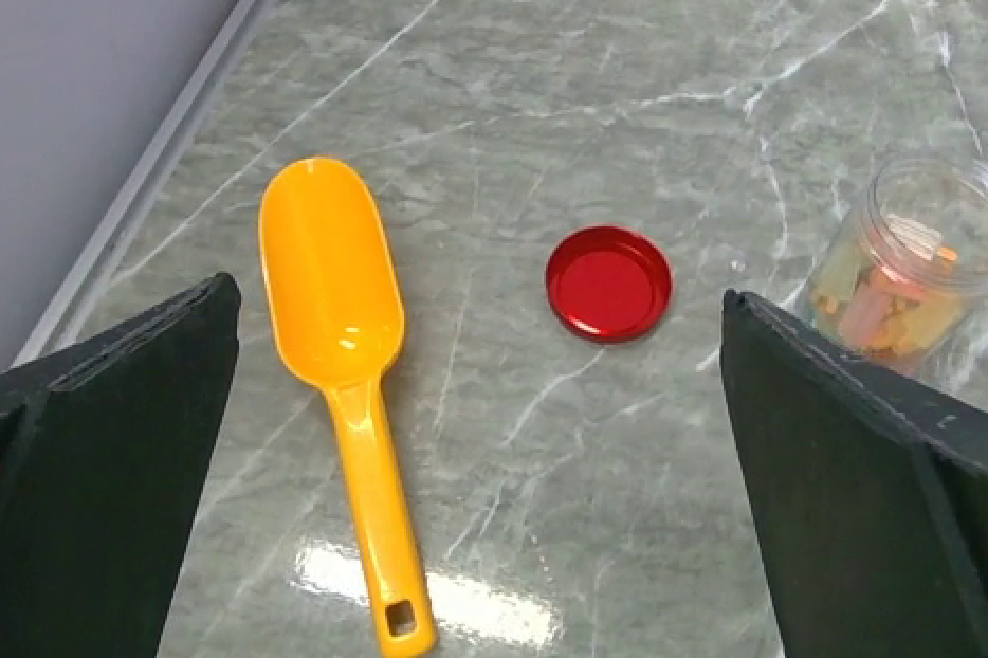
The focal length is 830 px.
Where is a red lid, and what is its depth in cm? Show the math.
Pixel: (608, 280)
Opposite edges: (546, 284), (669, 284)
Apparent size = 669 - 546 = 123 px
Actual size ≈ 6.4 cm
Depth = focal length × actual size / apparent size = 830 × 6.4 / 123 = 43.2 cm
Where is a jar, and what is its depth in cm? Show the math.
Pixel: (931, 238)
Opposite edges: (849, 212), (981, 300)
Apparent size = √((981 - 849)² + (300 - 212)²) = 159 px
Actual size ≈ 6.2 cm
Depth = focal length × actual size / apparent size = 830 × 6.2 / 159 = 32.4 cm
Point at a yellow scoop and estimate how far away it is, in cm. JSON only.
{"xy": [335, 301], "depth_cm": 38.3}
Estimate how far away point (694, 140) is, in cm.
49.4
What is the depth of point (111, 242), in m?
0.468
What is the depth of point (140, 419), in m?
0.110
